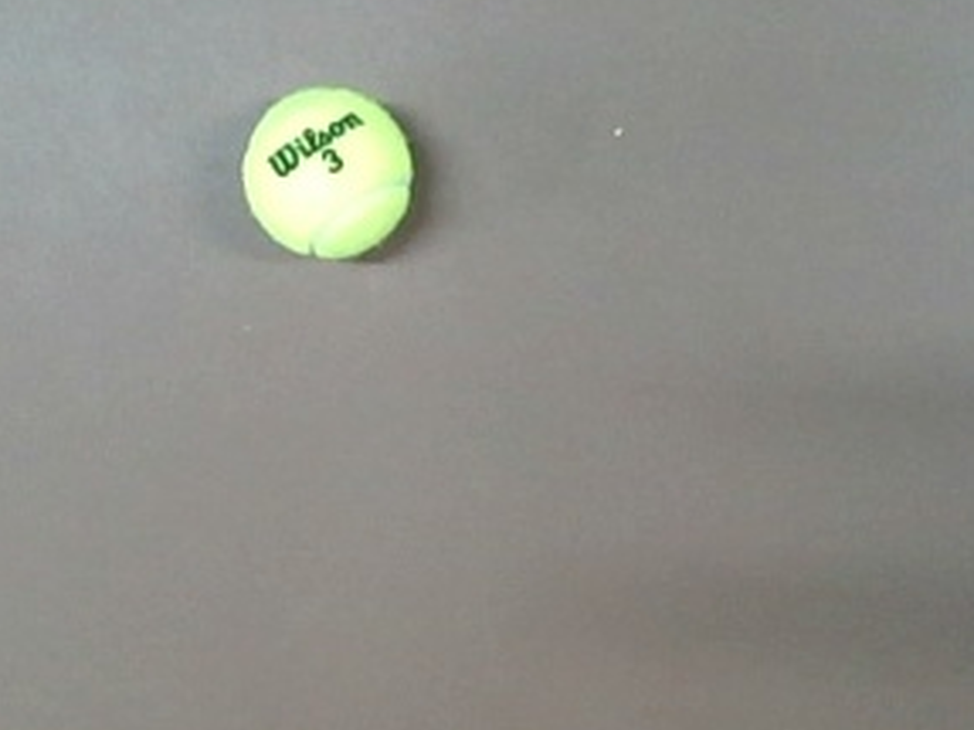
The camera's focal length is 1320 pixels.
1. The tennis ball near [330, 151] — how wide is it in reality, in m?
roughly 0.068 metres
